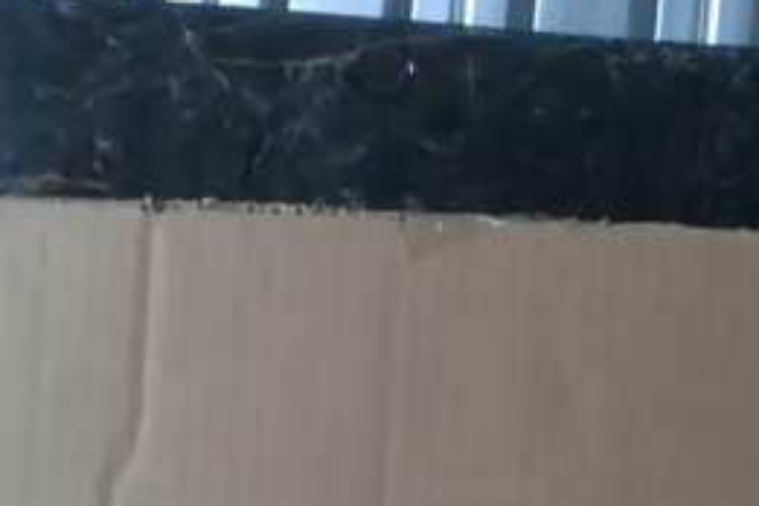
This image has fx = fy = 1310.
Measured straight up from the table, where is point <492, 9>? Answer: 0.0 centimeters
